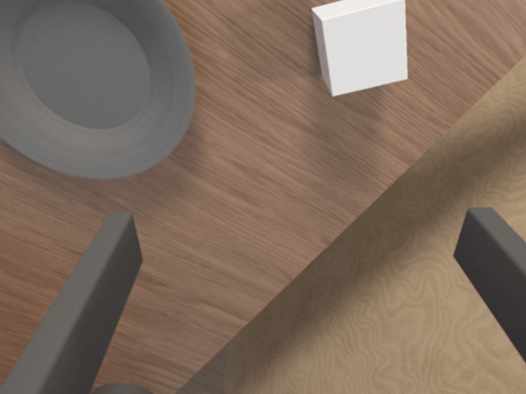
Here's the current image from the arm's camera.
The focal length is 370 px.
The Euclidean distance from the gripper fingertips to the block at (x=361, y=42) is 0.14 meters.
The Euclidean distance from the gripper fingertips to the plate at (x=81, y=69) is 0.22 meters.
The Euclidean distance from the gripper fingertips to the spot at pixel (x=420, y=288) is 0.42 meters.
The Euclidean distance from the gripper fingertips to the spot at pixel (x=210, y=139) is 0.19 meters.
